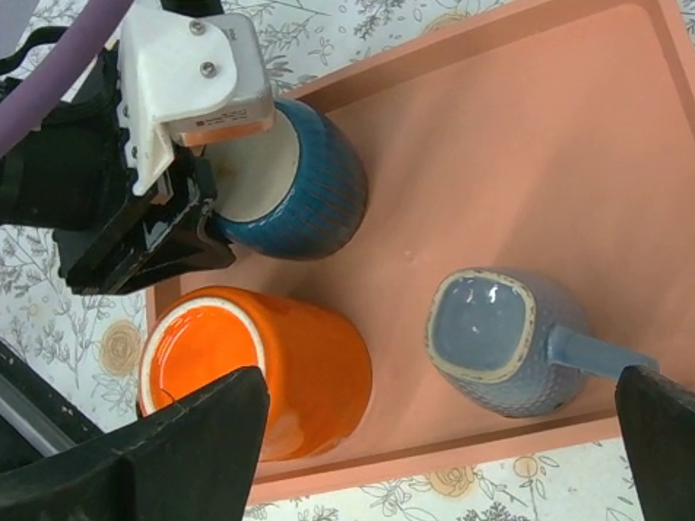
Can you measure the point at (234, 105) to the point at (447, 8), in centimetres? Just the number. 21.3
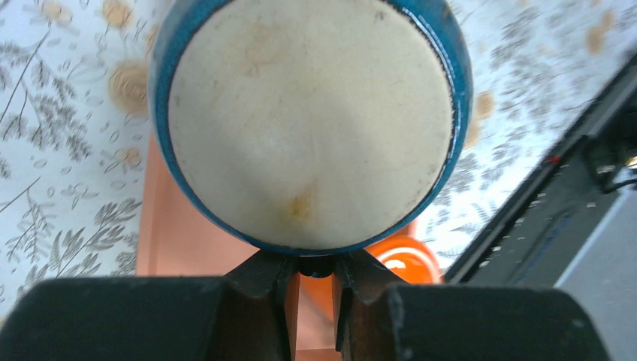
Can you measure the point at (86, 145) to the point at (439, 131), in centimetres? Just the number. 25.7
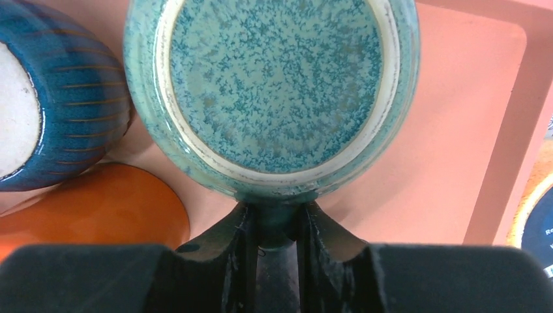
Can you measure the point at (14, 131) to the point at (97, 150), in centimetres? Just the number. 3.1
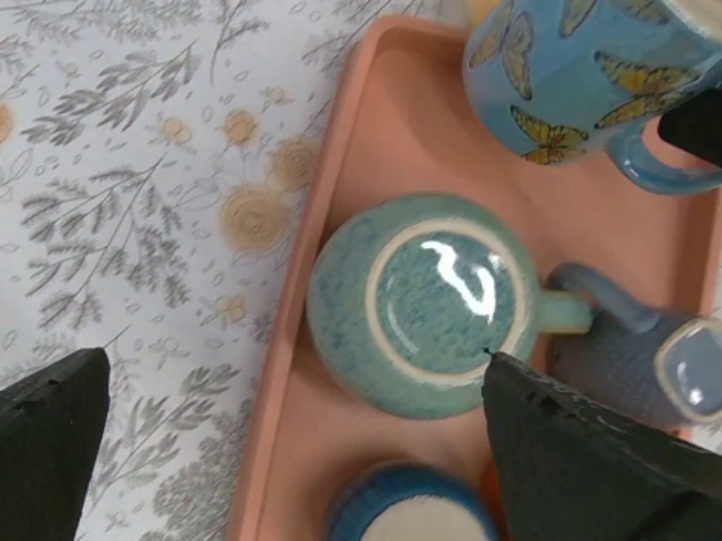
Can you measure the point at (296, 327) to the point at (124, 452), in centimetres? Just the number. 11.9
